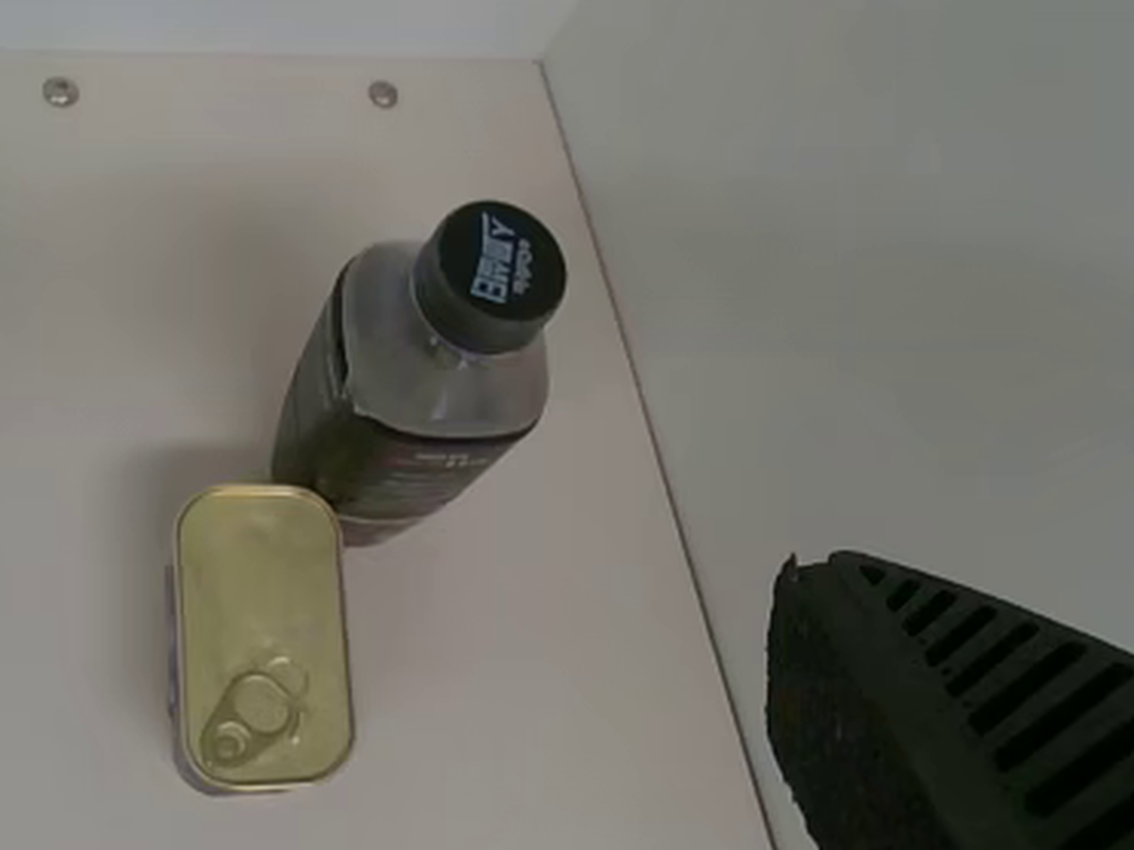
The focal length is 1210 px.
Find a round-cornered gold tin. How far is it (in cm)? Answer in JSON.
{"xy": [258, 579], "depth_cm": 39.8}
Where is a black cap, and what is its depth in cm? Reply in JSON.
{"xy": [490, 273], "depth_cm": 32.5}
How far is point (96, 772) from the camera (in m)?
0.41
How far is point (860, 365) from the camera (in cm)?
41.8
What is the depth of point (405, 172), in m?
0.53
